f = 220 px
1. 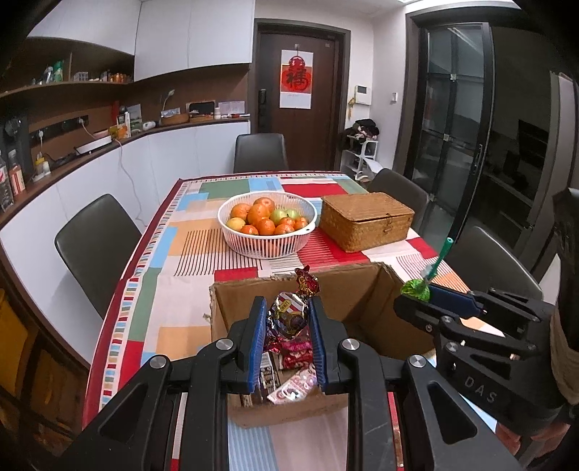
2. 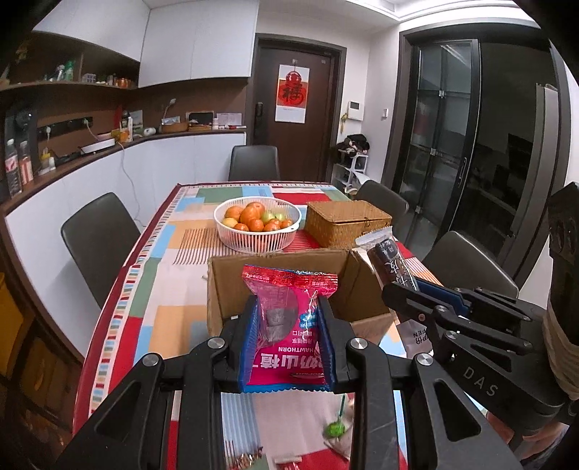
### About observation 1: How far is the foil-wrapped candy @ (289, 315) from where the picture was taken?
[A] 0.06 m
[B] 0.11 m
[B]

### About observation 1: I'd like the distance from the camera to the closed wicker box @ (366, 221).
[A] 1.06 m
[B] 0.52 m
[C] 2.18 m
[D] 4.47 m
[B]

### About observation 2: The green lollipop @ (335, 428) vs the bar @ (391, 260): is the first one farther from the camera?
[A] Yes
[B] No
[A]

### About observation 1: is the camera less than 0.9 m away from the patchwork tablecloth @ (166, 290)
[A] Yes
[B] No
[A]

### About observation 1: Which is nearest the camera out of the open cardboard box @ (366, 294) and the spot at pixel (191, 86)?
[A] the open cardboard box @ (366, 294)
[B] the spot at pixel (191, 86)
[A]

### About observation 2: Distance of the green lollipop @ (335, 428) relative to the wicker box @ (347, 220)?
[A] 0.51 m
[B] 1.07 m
[A]

